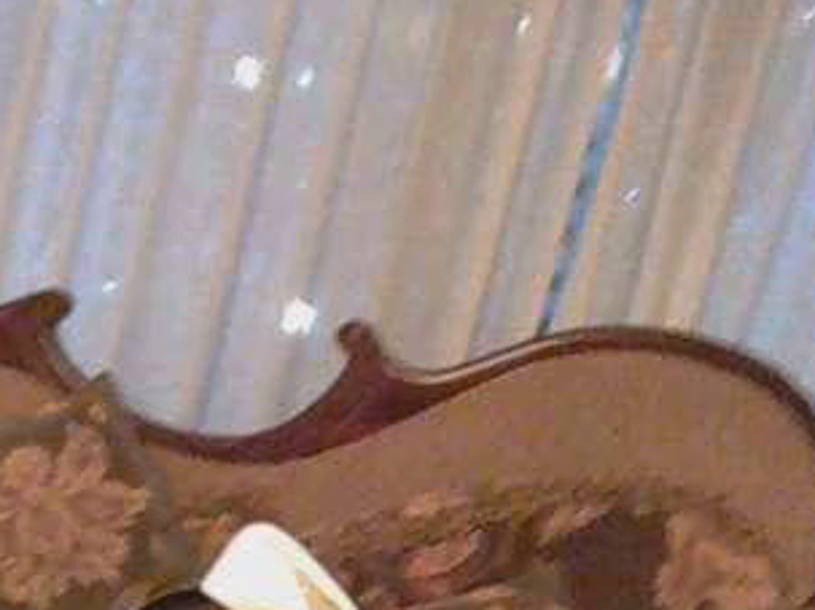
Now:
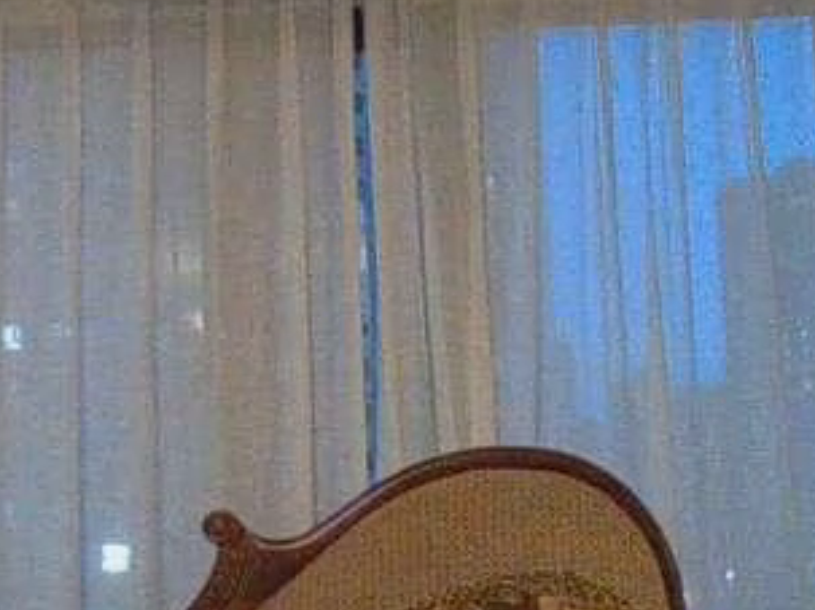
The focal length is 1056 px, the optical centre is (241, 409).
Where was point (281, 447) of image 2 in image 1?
[457, 261]
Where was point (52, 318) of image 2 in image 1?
[251, 62]
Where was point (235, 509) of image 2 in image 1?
[381, 317]
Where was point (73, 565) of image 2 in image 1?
[211, 325]
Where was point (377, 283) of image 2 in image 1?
[619, 103]
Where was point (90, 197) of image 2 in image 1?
out of view
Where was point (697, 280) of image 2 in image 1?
out of view
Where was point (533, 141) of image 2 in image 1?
out of view
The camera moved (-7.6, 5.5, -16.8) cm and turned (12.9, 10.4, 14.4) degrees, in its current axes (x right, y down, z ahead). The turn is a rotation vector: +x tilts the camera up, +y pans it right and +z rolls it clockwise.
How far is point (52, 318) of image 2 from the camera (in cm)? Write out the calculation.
In image 1: (251, 62)
Lens distortion: small
With the camera's turn undone = (251, 62) rotated by (-12.9, -10.4, -14.4) degrees = (7, 337)
Shift in x = 7 - 52 = -45 px
Pixels from centre = 7 - 241 = -234 px
Depth = (focal length * move right - pixels from centre * move ahead) / shift = (1056 * (-7.6) - (-234) * (-16.8)) / (-45) = (-8025.6 - 3931.2) / (-45) = -11956.8 / (-45) = 265.7 cm
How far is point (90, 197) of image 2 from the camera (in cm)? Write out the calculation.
In image 1: out of view, so can't triangulate
Depth: about 270.1 cm
